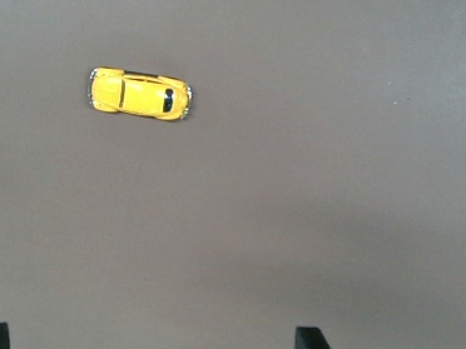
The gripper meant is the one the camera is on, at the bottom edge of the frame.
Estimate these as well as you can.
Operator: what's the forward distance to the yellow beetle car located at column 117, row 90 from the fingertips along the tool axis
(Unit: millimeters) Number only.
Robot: 367
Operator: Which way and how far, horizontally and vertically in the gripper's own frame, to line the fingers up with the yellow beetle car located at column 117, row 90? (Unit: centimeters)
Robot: left by 6.2 / up by 9.3
